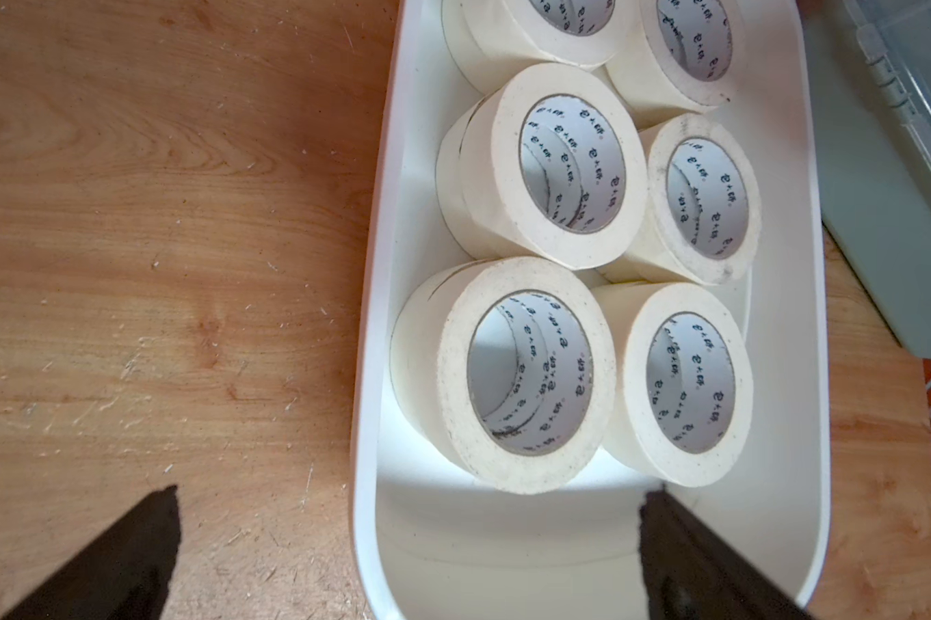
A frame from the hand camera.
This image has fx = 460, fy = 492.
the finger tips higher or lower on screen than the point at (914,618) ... higher
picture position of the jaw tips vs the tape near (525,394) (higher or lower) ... lower
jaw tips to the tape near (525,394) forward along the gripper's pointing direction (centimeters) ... 16.1
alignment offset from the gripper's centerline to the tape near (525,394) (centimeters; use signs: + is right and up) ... [7.9, -12.0]
